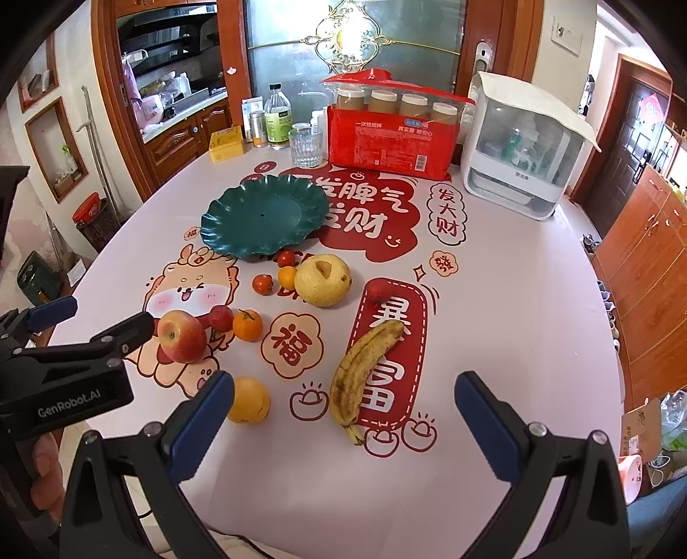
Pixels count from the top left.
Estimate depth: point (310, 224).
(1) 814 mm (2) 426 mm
(2)
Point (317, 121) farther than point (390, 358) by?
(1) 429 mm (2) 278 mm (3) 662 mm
(2)
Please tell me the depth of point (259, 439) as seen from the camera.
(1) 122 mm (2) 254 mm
(2)
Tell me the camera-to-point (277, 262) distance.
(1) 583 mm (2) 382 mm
(2)
